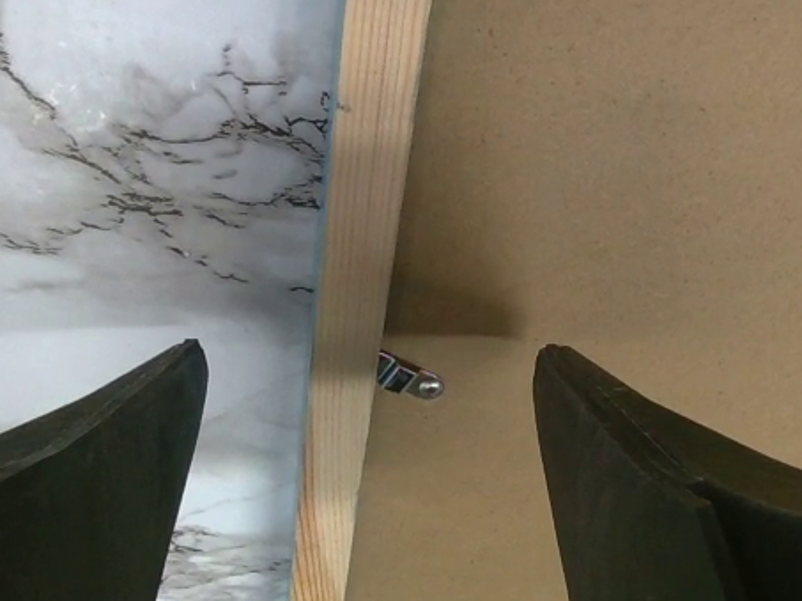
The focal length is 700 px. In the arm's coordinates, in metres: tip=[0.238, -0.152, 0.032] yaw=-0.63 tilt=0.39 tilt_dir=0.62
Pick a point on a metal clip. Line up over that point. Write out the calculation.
Metal clip: at (395, 374)
Going straight down, the gripper lands at: (373, 363)
Error right in the picture ≈ 0.006 m
Error up in the picture ≈ -0.009 m
Picture right, in the arm's axes = (cos(yaw), sin(yaw)) = (cos(-0.63), sin(-0.63)) = (0.808, -0.589)
Picture up, in the arm's axes = (-sin(yaw), cos(yaw)) = (0.589, 0.808)
Move = error right × picture right + error up × picture up = 0.006 × (0.808, -0.589) + (-0.009) × (0.589, 0.808) = (0.000, -0.011) m
Target = tip + move = (0.238, -0.152) + (0.000, -0.011) = (0.238, -0.163) m
Distance to move = √(0.000² + (-0.011)²) = 0.011 m
Lined up before moving (within 0.02 m)? 0.011 < 0.02, so yes
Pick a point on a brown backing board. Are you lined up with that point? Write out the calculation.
Brown backing board: at (687, 162)
Going straight down, the gripper lands at: (373, 363)
Error right in the picture ≈ 0.070 m
Error up in the picture ≈ 0.038 m
Picture right, in the arm's axes = (cos(yaw), sin(yaw)) = (cos(-0.63), sin(-0.63)) = (0.808, -0.589)
Picture up, in the arm's axes = (-sin(yaw), cos(yaw)) = (0.589, 0.808)
Move = error right × picture right + error up × picture up = 0.070 × (0.808, -0.589) + 0.038 × (0.589, 0.808) = (0.079, -0.011) m
Target = tip + move = (0.238, -0.152) + (0.079, -0.011) = (0.317, -0.163) m
Distance to move = √(0.079² + (-0.011)²) = 0.080 m
Lined up (within 0.02 m)? 0.080 ≥ 0.02, so no
